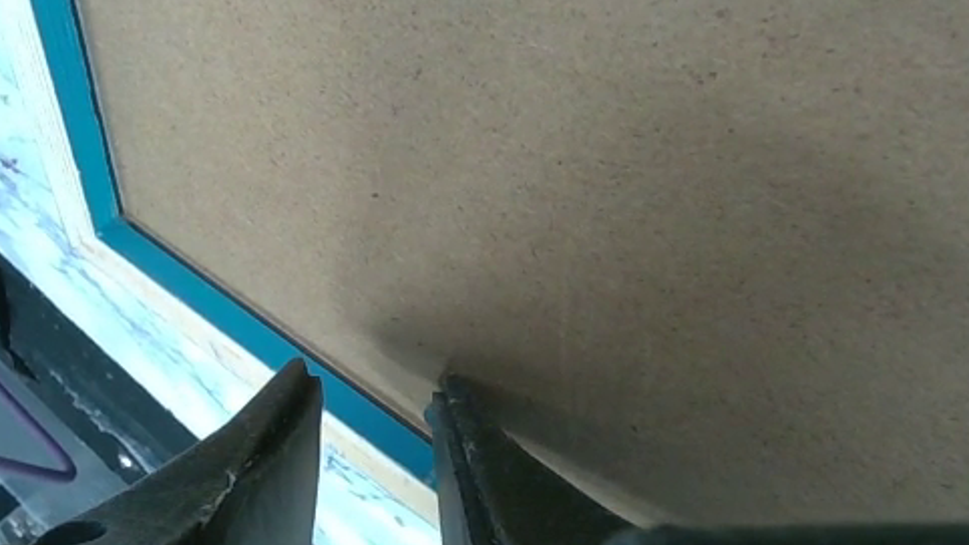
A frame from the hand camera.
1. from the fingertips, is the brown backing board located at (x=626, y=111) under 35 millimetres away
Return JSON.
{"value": false}
